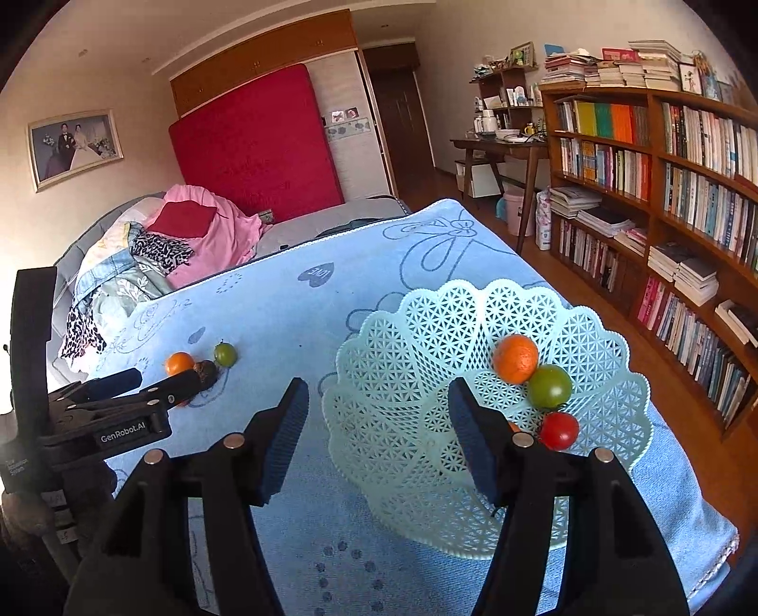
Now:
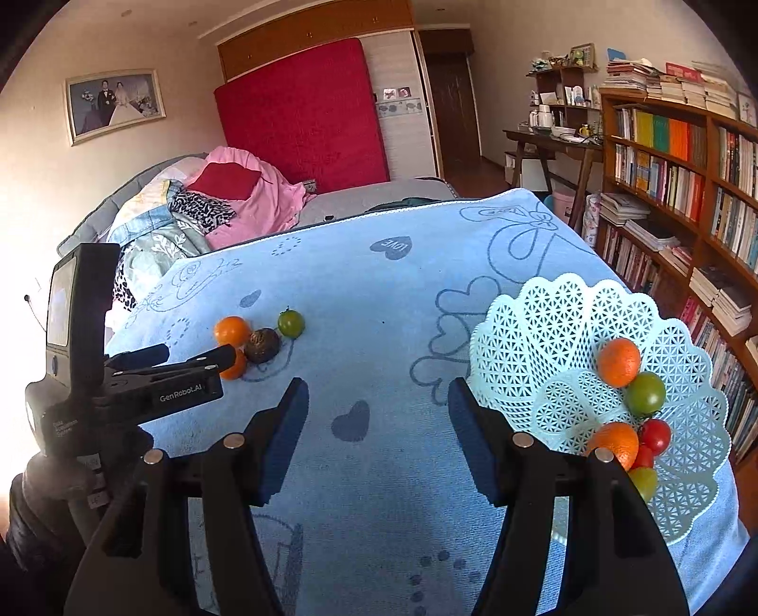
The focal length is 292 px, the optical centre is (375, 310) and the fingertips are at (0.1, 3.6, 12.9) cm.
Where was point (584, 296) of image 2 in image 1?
[476, 299]
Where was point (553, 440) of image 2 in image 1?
[441, 440]
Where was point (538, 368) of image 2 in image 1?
[429, 373]
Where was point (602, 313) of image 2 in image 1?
[498, 312]
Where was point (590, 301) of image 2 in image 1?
[483, 302]
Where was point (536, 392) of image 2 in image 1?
[427, 396]
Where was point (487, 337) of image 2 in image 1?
[361, 350]
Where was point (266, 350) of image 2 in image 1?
[206, 379]
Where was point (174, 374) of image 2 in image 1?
[117, 410]
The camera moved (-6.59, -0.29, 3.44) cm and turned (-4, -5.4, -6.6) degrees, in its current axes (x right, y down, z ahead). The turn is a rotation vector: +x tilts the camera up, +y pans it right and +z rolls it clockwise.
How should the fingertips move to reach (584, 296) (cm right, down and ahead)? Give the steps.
In image 1: (476, 299)
Lens distortion: too large to triangulate
Estimated depth ≈ 20.3 cm
Right of the camera ≈ 17.9 cm
Down from the camera ≈ -1.2 cm
Offset = (right, down, depth) - fingertips = (17.9, -1.2, 20.3) - (0.1, 3.6, 12.9) = (17.8, -4.8, 7.4) cm
Is that point where the fingertips would close? no
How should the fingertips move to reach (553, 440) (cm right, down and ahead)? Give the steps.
In image 1: (441, 440)
Lens distortion: too large to triangulate
Estimated depth ≈ 15.6 cm
Right of the camera ≈ 12.0 cm
Down from the camera ≈ 8.8 cm
Offset = (right, down, depth) - fingertips = (12.0, 8.8, 15.6) - (0.1, 3.6, 12.9) = (11.9, 5.2, 2.7) cm
Is that point where the fingertips would close? no
